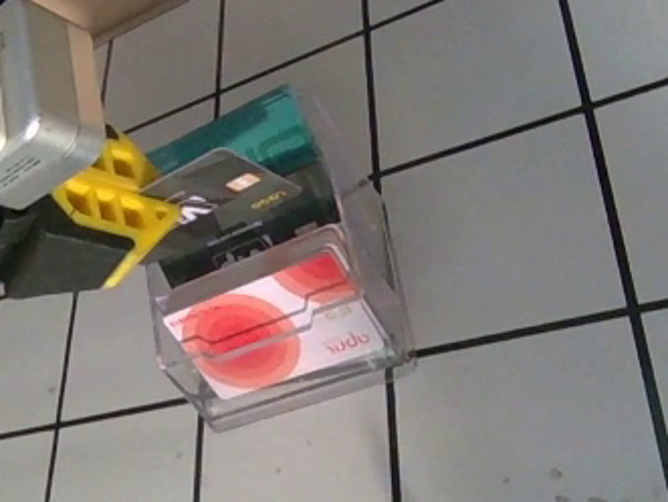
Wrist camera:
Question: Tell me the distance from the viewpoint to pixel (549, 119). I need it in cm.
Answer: approx. 37.8 cm

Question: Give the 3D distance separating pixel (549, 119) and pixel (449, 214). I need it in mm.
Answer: approx. 60 mm

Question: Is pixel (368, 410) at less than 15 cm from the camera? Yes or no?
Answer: no

